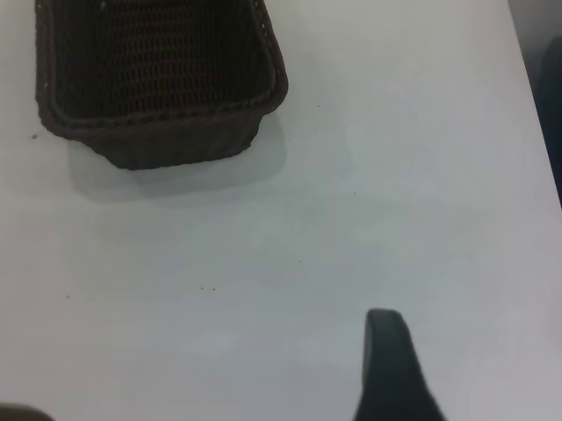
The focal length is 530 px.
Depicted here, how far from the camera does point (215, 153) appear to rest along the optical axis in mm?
499

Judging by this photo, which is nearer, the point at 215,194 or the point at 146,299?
the point at 146,299

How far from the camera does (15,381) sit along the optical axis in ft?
1.331

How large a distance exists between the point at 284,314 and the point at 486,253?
19.6 cm

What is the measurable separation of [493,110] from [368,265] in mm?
245

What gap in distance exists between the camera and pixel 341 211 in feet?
1.652

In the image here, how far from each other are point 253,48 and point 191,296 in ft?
0.740

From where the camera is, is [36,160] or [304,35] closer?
[36,160]

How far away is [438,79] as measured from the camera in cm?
60.2

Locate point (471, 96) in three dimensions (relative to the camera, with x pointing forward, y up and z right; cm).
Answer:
(59.3, 13.1, 21.5)

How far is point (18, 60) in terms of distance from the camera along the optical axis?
0.569 metres

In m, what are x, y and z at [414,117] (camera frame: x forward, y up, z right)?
(0.570, 0.103, 0.147)

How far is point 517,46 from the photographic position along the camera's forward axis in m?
0.640

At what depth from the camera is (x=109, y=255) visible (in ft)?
1.520

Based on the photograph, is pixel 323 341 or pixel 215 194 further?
pixel 215 194

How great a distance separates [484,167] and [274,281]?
0.251m

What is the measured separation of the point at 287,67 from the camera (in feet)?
1.952

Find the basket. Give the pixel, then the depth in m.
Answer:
[157,80], 0.557 m
